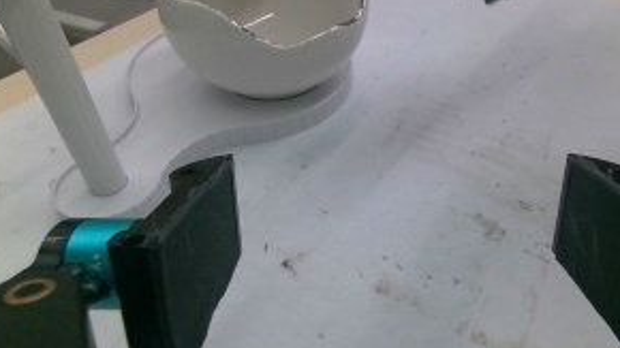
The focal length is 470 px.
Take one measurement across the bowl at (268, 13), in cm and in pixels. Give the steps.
Real span ≈ 12.4 cm
Opposite edges: (159, 10), (364, 10)
Apparent span = 364 − 159 = 205 px
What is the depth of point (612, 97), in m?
0.37
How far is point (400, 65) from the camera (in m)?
0.39
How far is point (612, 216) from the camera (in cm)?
8.8
